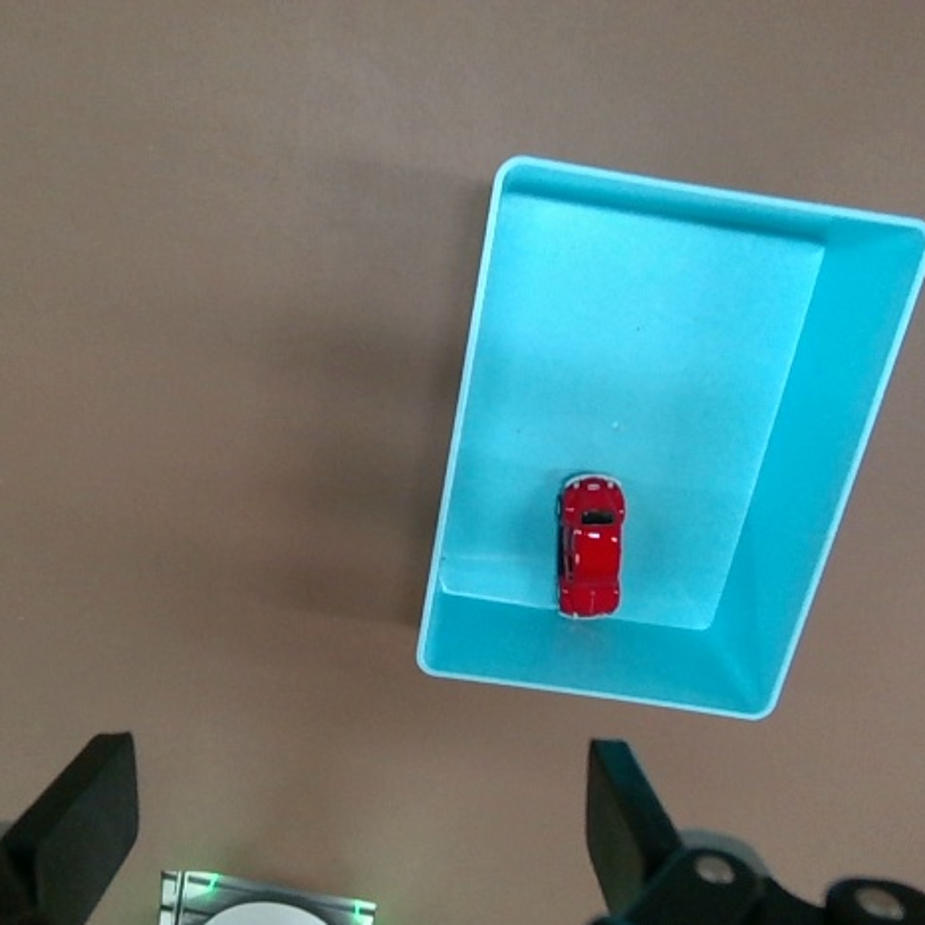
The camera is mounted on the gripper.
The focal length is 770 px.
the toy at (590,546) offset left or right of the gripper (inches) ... right by 5.3
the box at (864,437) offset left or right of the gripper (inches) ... right by 10.4
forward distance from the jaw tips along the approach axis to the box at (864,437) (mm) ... 271
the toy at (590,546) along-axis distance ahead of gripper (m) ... 0.373
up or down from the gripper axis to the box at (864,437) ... up
